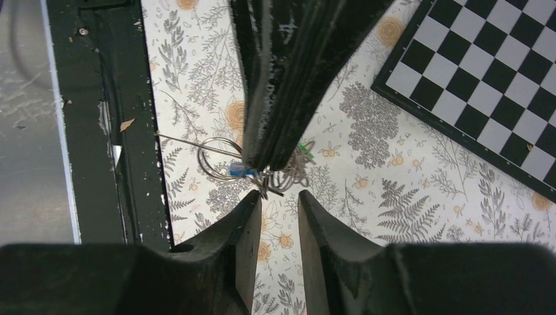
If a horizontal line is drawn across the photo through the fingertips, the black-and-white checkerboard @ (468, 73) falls above it.
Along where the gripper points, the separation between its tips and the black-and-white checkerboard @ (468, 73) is 247 millimeters.
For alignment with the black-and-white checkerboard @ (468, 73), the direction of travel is right.
